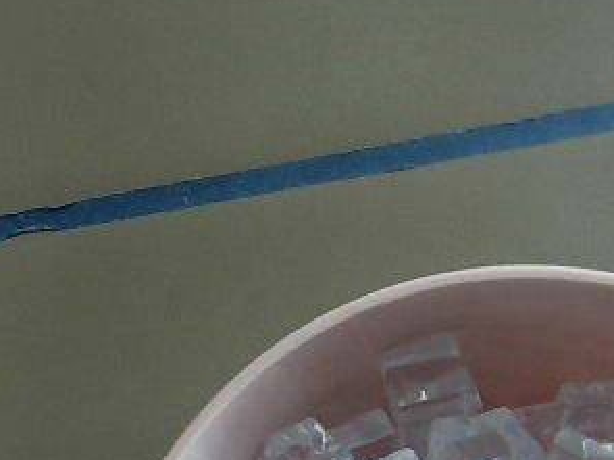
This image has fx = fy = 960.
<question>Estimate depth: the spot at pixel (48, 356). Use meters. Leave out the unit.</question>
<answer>0.333</answer>
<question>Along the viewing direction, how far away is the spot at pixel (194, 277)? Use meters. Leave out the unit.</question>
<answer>0.338</answer>
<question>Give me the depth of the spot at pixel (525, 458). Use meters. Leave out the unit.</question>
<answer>0.257</answer>
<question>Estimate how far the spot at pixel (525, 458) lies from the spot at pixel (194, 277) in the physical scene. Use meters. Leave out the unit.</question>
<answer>0.135</answer>
